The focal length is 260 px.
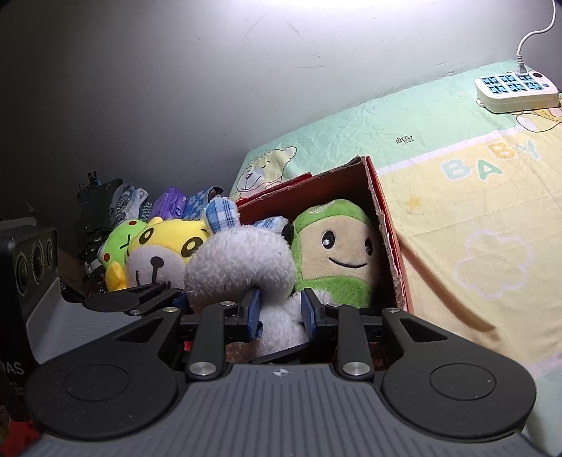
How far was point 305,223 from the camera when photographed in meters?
0.20

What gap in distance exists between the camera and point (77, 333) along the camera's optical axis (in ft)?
0.33

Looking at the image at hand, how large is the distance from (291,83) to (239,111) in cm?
15.0

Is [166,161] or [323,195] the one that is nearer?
[323,195]

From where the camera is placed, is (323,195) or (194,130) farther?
(194,130)

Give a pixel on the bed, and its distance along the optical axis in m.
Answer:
(474,218), 0.237 m

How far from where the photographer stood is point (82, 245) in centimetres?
60.6

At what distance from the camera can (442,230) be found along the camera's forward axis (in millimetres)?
254

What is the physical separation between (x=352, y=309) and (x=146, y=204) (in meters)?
0.82

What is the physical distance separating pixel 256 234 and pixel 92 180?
0.96 metres

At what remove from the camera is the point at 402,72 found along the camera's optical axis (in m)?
0.46

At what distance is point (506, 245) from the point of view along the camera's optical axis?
0.646 ft

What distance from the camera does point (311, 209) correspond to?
21.2 centimetres

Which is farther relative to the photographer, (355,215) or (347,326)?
(355,215)

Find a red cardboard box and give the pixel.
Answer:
(385,225)

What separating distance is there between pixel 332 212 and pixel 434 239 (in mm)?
144

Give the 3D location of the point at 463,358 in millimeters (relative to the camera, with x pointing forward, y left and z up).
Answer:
(51, -48, -35)

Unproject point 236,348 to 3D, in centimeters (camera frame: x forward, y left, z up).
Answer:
(14.1, 2.7, -7.0)

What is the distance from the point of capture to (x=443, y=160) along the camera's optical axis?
12.19 inches
